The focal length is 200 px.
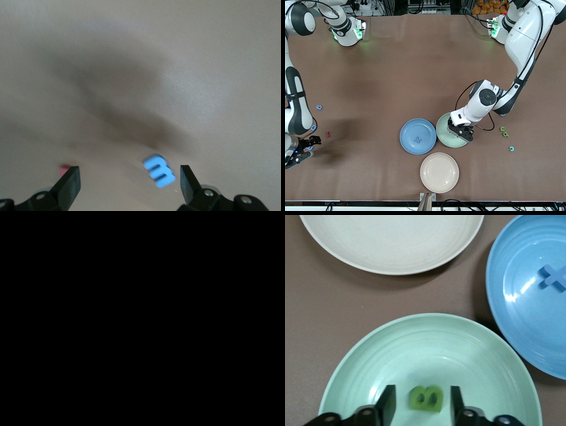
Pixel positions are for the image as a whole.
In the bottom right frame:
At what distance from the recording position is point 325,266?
0.22 m

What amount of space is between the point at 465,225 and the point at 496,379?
0.17 m

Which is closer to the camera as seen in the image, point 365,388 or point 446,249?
point 365,388

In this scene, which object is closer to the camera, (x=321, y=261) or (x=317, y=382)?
(x=317, y=382)

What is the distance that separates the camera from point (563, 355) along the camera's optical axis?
0.21 m

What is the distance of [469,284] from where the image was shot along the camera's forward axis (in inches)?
8.94

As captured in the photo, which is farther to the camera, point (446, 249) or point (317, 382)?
point (446, 249)

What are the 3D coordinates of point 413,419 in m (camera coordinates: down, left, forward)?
(0.097, 0.012, 0.192)

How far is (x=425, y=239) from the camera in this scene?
0.23 m

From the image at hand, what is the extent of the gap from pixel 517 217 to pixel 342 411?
263 mm

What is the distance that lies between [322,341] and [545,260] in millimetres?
267

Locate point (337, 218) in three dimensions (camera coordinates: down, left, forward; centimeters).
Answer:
(-11.2, 9.7, 22.8)

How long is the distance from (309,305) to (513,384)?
22.3 cm

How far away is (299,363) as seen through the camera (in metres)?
0.20

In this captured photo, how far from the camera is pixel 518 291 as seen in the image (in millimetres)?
222

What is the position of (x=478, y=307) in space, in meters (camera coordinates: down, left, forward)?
(-0.015, -0.059, 0.223)

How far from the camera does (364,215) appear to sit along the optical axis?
23.3 cm

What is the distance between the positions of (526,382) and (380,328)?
0.15 meters

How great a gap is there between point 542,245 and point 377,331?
0.710 ft

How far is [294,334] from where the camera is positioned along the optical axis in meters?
0.21

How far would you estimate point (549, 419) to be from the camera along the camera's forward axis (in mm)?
204
